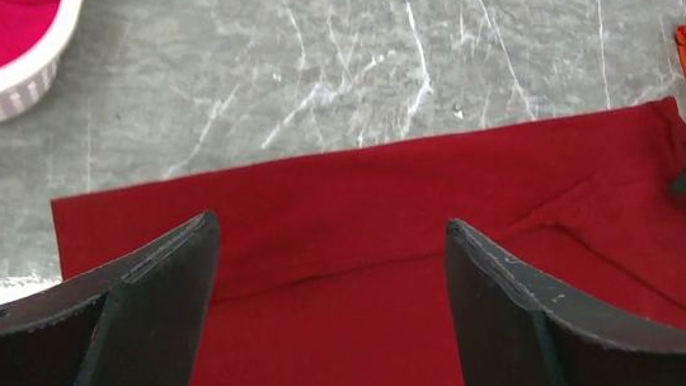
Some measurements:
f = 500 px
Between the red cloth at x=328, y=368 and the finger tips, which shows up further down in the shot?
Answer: In the shot, the red cloth at x=328, y=368 appears further down.
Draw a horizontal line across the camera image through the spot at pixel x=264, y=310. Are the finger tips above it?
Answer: Yes.
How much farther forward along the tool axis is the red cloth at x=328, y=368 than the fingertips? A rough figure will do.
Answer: Close to 3 cm.
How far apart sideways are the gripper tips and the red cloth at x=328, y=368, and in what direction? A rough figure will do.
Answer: Approximately 1 cm left.
